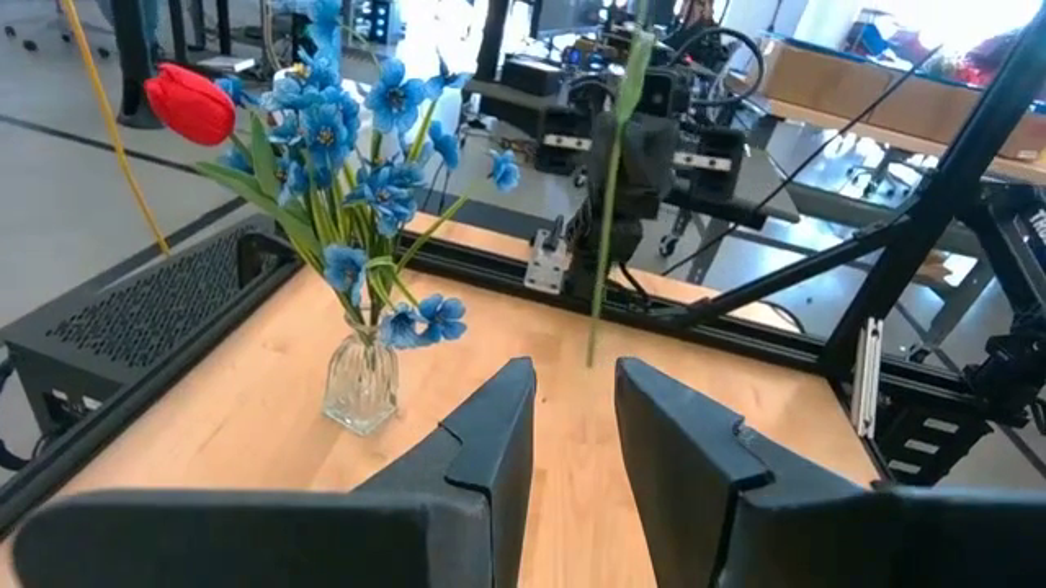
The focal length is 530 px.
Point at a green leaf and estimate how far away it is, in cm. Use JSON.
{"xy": [263, 160], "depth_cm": 32.9}
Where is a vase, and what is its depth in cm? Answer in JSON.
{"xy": [365, 366], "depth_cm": 47.4}
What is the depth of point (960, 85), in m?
2.111
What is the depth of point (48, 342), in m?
0.864
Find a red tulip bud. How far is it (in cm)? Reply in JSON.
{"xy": [190, 103], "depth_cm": 29.0}
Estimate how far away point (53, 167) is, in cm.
265.7
